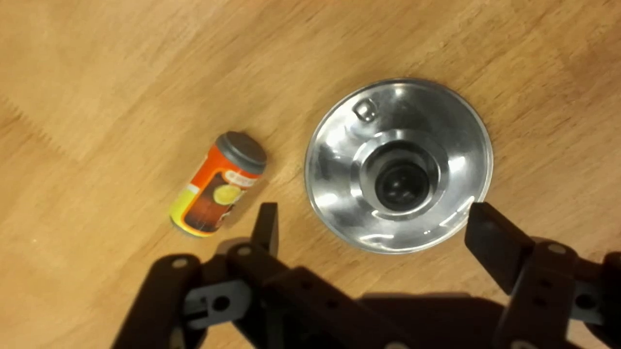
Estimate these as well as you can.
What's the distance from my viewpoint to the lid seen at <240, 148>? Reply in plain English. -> Seen from the camera, the lid seen at <240, 148> lies at a depth of 6.7 inches.
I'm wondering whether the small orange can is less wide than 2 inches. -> yes
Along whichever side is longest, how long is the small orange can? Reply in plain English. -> The real-world length of the small orange can comes to approximately 2.3 inches.
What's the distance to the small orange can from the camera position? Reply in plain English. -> The camera is separated from the small orange can by 6.6 inches.
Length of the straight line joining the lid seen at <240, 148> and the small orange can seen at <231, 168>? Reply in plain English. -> The distance separating the lid seen at <240, 148> and the small orange can seen at <231, 168> is roughly 0.4 inches.
